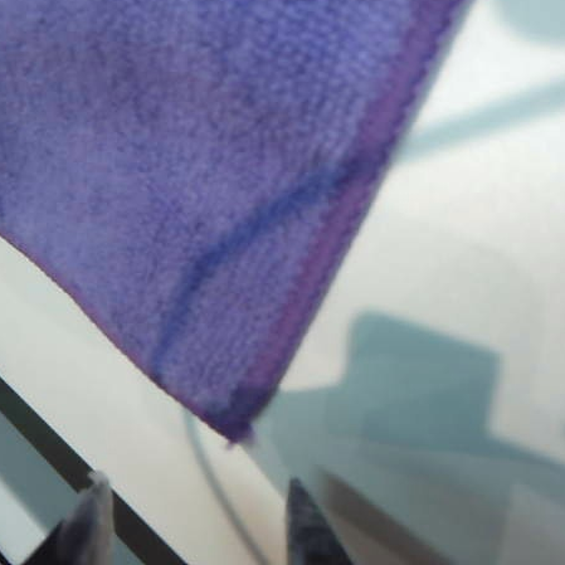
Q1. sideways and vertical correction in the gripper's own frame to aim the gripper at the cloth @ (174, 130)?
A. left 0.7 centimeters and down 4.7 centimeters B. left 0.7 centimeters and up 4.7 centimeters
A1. B

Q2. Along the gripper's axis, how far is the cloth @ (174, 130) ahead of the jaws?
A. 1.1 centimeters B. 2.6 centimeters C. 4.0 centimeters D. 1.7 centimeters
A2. C

